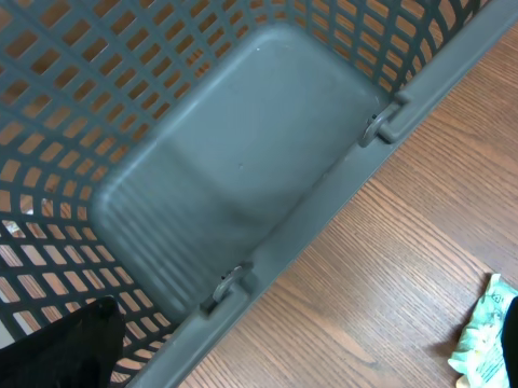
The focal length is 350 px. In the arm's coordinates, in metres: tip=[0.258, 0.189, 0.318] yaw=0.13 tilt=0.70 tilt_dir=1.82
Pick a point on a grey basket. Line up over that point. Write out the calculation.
Grey basket: pixel (272, 184)
Spot straight below the gripper: (323, 290)
Offset right in the picture ≈ -0.059 m
Offset up in the picture ≈ 0.124 m
Picture right, in the arm's axes = (cos(yaw), sin(yaw)) = (cos(0.13), sin(0.13)) = (0.992, 0.130)
Picture up, in the arm's axes = (-sin(yaw), cos(yaw)) = (-0.130, 0.992)
Move = offset right × picture right + offset up × picture up = -0.059 × (0.992, 0.130) + 0.124 × (-0.130, 0.992) = (-0.075, 0.115) m
Target = tip + move = (0.258, 0.189) + (-0.075, 0.115) = (0.183, 0.304) m
Length of the move = √((-0.075)² + 0.115²) = 0.137 m
Lined up before moving (within 0.02 m)? 0.137 ≥ 0.02, so no
